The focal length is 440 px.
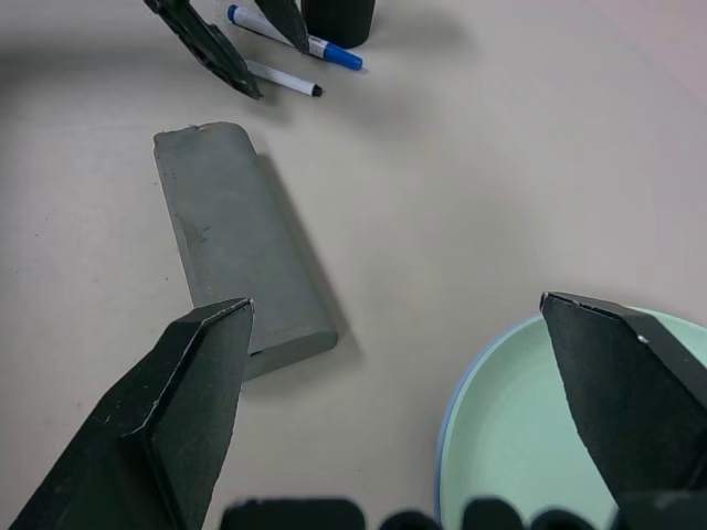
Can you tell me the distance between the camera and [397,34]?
37.5 cm

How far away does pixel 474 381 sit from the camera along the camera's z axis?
190 millimetres

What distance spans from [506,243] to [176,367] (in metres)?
0.23

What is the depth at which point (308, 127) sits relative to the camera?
297 mm

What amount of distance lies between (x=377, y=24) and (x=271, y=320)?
12.00 inches

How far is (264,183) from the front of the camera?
0.24 meters

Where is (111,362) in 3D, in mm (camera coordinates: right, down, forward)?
(-110, 45, 201)

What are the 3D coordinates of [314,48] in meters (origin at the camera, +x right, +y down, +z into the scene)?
(-0.026, -0.167, 0.332)

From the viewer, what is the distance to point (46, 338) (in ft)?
0.67

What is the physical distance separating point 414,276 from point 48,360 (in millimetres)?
185

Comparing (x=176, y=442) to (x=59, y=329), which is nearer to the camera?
(x=176, y=442)

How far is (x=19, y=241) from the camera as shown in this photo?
0.756ft

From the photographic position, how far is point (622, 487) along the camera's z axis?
75 mm

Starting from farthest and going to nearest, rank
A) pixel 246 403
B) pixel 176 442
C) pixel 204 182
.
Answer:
pixel 204 182 > pixel 246 403 > pixel 176 442

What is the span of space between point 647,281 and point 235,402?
269 mm

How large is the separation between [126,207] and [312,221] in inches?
4.21

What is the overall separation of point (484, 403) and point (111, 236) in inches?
8.35

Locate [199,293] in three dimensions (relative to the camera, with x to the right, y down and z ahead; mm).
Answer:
(-68, 13, 199)

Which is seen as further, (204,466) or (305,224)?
(305,224)

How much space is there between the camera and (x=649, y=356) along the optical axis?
0.228ft

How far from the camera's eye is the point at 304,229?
25.2 cm

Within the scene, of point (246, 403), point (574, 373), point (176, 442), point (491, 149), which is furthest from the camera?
point (491, 149)
